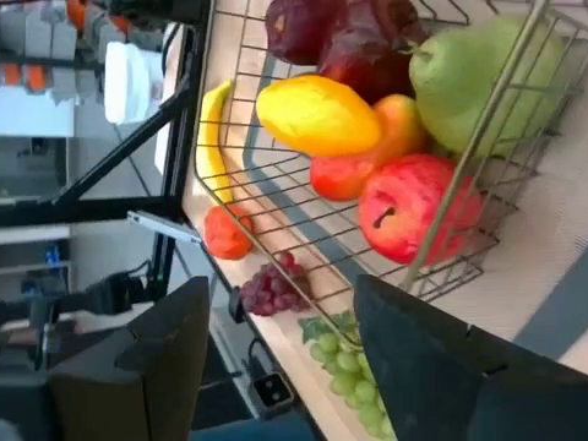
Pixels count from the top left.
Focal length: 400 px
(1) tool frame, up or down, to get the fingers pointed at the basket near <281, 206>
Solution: Down.
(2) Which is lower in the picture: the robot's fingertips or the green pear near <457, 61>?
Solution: The robot's fingertips.
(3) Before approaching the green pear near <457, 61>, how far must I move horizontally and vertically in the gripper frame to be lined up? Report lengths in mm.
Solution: Right 101 millimeters / up 62 millimeters.
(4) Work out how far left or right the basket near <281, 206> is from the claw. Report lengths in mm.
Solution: Right 37 millimeters.
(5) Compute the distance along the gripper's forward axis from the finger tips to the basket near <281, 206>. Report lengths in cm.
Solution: 38.1 centimeters.
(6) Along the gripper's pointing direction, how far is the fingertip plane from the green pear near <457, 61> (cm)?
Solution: 12.6 centimeters.
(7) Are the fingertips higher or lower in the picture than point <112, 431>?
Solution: Higher.
